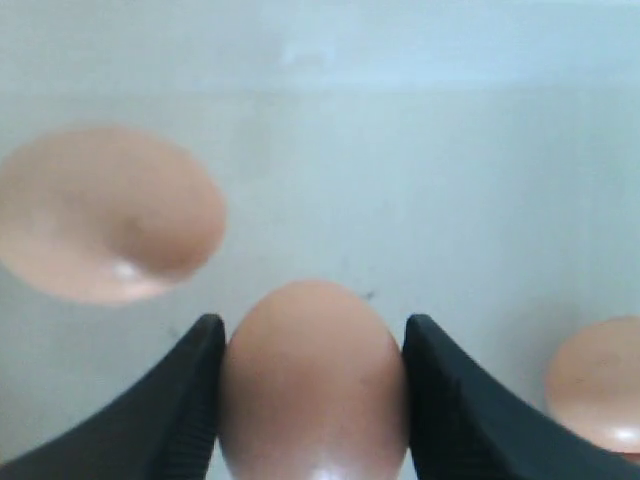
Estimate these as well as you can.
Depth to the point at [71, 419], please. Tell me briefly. Approximately 0.158 metres.
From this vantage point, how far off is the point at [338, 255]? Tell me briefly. Roughly 0.180 metres.
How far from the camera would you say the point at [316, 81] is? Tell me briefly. The depth is 0.177 metres.
